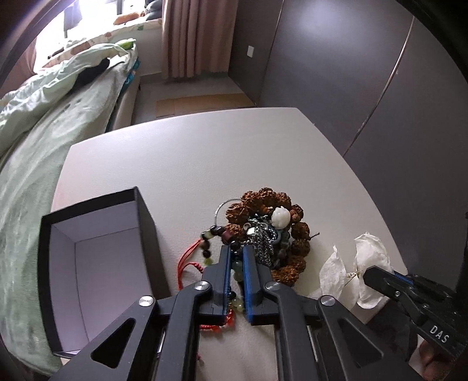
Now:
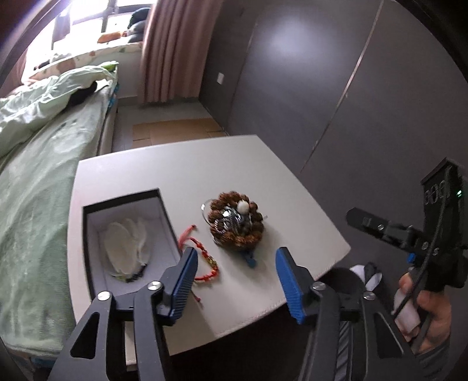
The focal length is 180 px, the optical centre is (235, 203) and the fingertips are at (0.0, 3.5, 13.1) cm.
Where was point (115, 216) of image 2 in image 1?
[89, 224]
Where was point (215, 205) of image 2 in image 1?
[234, 214]
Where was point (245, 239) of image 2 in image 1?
[280, 273]
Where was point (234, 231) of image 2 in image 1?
[263, 260]
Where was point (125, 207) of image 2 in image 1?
[96, 214]
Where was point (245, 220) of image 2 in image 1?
[283, 238]
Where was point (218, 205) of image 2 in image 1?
[238, 216]
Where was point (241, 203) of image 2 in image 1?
[277, 213]
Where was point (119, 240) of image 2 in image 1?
[97, 256]
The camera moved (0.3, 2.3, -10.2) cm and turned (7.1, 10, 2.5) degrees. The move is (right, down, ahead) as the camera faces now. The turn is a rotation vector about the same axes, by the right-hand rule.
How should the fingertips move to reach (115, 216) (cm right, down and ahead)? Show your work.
In image 1: (89, 224)
Lens distortion: too large to triangulate
Depth ≈ 19.2 cm
Right of the camera ≈ -15.1 cm
Down from the camera ≈ 1.6 cm
From the fingertips = (right, down, depth) − fingertips = (-15.1, 1.6, 19.2) − (0.0, 3.5, 13.1) = (-15.1, -1.9, 6.1) cm
Between the fingers? no
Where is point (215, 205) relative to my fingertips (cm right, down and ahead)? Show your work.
In image 1: (234, 214)
Lens distortion: small
With the camera's turn undone = (234, 214) rotated by (-7.1, -10, -2.5) degrees = (203, 238)
Disparity in y = 238 − 205 = 33 px
Pixels from centre = 238 − 203 = 35 px
Depth = (focal length × move down − pixels from centre × move ahead) ÷ disparity = (180 × 2.3 − 35 × (-10.2)) ÷ 33 = (414 − (-357)) ÷ 33 = 771 ÷ 33 = 23.4 cm
Right of the camera = (x − centre x) × depth ÷ focal length = (215 − 235) × 23.4 ÷ 180 = -2.6 cm
Down from the camera = (y − centre y) × depth ÷ focal length = (205 − 203) × 23.4 ÷ 180 = 0.3 cm
From the fingertips = (right, down, depth) − fingertips = (-2.6, 0.3, 23.4) − (0.0, 3.5, 13.1) = (-2.6, -3.2, 10.3) cm
Between the fingers? no
